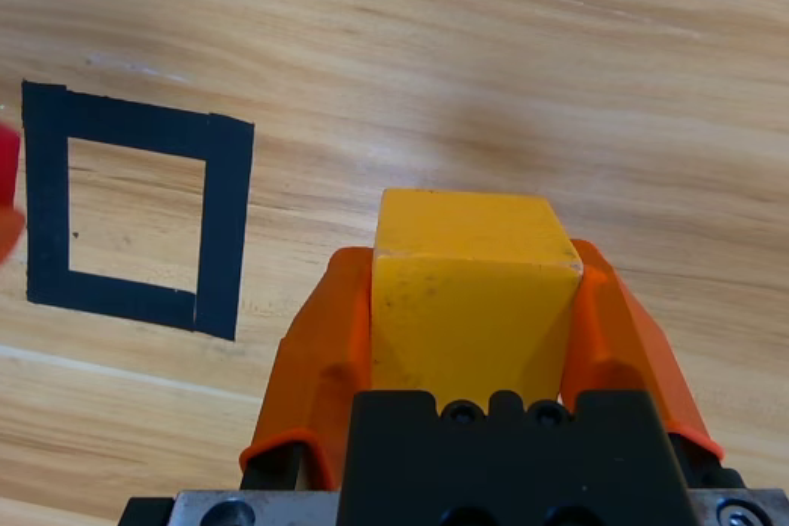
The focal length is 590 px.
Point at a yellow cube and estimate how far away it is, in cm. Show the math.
Position in the image: (476, 269)
Endpoints: (373, 296), (570, 306)
Size in pixels = √((570 − 373)² + (306 − 296)²) = 197 px
True size ≈ 4.2 cm
Depth = focal length × true size ÷ size in pixels = 590 × 4.2 ÷ 197 = 12.6 cm
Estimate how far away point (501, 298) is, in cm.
12.4
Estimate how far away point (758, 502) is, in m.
0.078
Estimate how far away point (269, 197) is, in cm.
25.5
